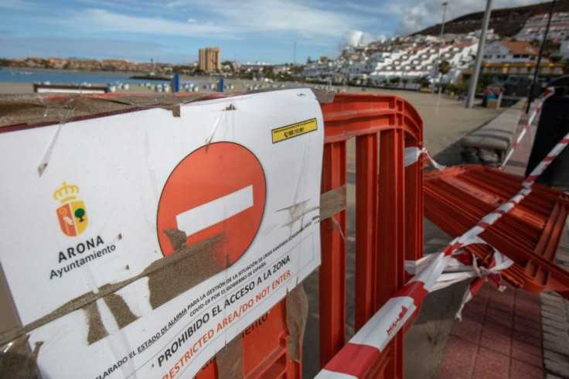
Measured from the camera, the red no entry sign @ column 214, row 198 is 35.9 in away.
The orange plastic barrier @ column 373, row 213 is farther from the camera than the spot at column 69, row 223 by 18.2 in.
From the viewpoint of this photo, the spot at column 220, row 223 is 36.5 in away.
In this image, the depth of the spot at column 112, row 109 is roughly 31.8 in.
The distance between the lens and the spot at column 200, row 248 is 35.6 in.
